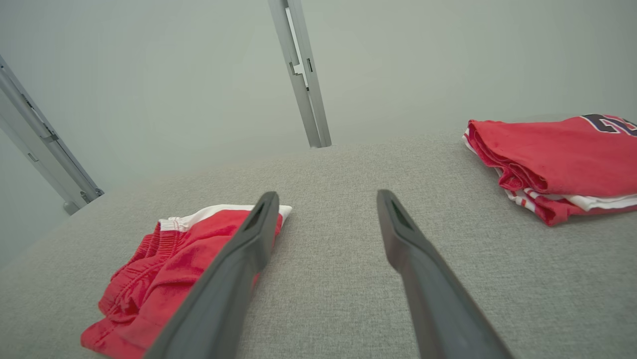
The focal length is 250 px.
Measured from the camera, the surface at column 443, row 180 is 29 cm away.
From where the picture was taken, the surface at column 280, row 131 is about 81 cm away.
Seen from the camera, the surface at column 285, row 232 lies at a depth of 28 cm.
